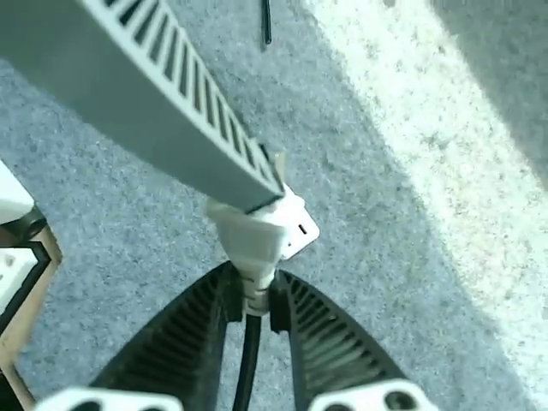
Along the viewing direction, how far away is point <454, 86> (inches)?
around 10.9 inches
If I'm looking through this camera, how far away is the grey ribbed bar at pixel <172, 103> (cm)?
around 7.1 centimeters
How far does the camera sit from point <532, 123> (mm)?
around 285 millimeters
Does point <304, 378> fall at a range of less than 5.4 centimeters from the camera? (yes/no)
no
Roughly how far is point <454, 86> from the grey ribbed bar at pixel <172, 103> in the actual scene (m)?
around 0.259 meters
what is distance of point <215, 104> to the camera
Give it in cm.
around 8.3 centimeters
